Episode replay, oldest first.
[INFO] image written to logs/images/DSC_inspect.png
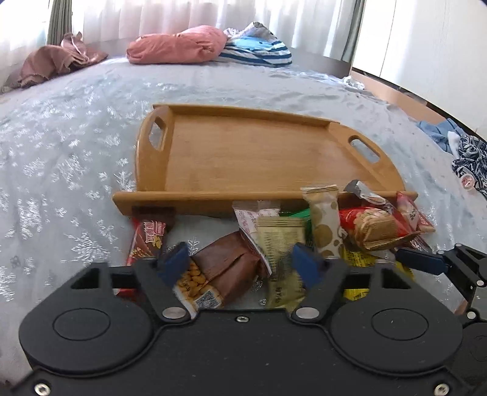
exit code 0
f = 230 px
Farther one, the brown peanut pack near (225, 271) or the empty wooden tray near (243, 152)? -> empty wooden tray
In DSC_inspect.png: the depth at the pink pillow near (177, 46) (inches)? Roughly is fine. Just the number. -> 35
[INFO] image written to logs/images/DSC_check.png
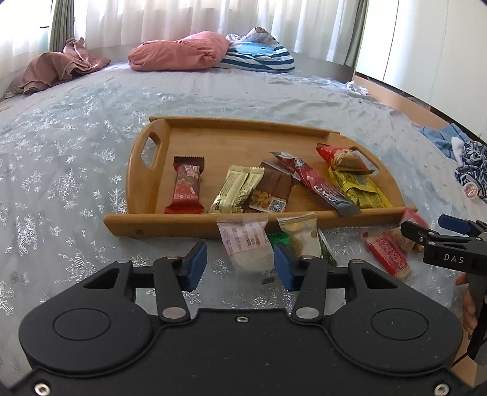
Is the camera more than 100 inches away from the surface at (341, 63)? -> no
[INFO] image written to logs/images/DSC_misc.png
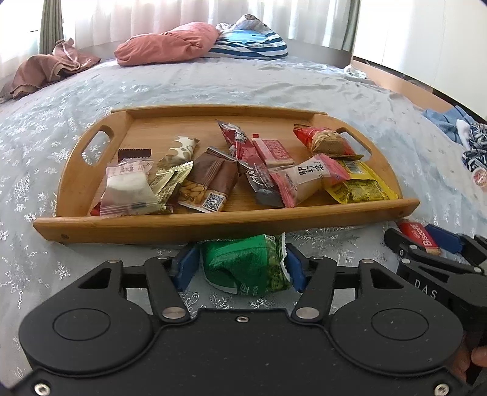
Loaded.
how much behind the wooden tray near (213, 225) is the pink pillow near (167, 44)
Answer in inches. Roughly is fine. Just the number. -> 27
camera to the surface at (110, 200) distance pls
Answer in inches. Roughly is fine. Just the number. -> 6
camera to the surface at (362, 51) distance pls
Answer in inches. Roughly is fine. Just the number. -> 47
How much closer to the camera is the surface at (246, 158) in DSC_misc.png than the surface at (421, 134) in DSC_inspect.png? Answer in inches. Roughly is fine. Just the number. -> 17
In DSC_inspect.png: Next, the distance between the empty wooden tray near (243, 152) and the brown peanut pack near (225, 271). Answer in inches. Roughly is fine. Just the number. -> 7
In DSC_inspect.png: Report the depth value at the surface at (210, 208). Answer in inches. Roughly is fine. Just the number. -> 8
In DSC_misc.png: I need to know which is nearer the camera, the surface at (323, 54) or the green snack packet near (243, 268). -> green snack packet near (243, 268)
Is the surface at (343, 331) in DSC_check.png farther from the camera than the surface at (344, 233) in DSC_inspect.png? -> no
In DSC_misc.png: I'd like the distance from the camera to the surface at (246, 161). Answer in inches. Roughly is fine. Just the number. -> 9
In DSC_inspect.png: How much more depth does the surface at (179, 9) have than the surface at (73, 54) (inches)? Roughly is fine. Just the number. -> 16
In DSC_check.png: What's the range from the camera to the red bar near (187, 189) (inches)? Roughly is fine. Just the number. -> 9
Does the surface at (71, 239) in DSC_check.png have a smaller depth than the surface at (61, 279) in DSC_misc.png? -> no
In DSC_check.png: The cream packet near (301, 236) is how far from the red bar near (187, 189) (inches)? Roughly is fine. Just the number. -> 5
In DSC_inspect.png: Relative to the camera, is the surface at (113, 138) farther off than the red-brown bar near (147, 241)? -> yes
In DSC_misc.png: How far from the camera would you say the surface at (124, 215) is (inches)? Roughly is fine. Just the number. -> 6
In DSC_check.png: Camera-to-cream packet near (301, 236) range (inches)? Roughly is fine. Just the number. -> 7
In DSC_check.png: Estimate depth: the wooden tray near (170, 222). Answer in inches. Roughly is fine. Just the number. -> 7
